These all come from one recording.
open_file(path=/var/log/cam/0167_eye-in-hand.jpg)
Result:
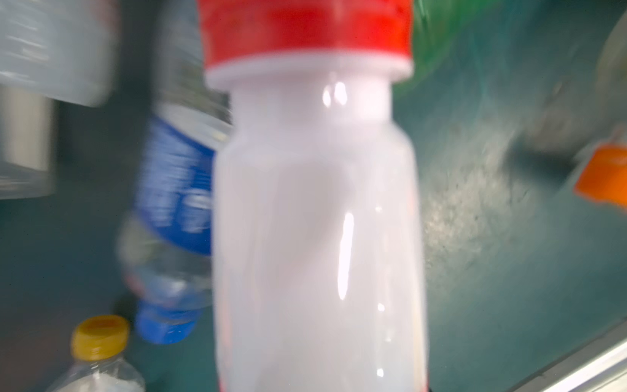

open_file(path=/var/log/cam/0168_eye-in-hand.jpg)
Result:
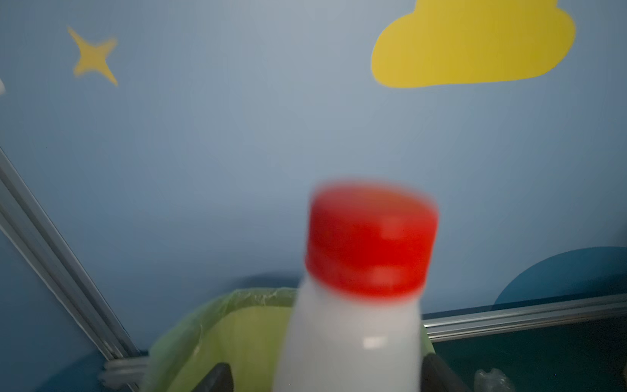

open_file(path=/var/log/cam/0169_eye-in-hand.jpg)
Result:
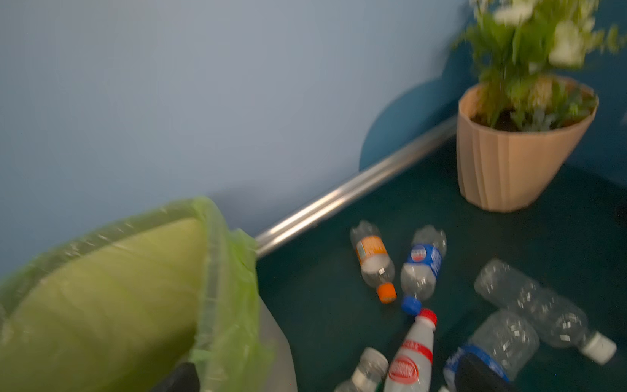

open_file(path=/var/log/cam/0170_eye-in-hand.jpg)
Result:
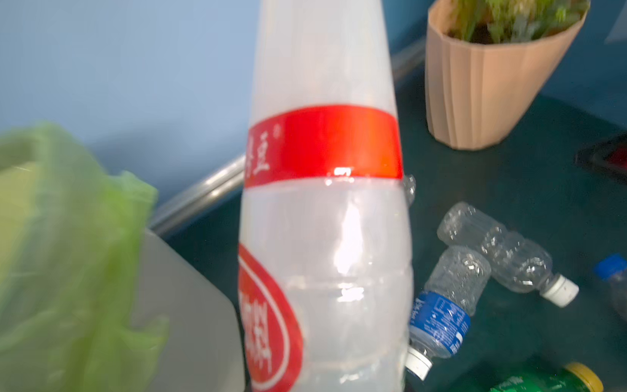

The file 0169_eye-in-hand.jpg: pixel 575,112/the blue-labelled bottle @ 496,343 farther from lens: pixel 575,112
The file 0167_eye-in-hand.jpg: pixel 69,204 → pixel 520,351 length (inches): 12
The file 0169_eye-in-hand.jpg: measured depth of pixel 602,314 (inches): 14
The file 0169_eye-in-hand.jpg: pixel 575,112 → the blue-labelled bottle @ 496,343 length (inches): 15
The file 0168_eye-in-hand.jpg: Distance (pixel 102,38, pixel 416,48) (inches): 13
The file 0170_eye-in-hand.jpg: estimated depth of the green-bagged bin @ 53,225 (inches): 6
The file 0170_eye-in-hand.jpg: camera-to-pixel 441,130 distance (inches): 18
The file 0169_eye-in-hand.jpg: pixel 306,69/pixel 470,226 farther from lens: pixel 470,226
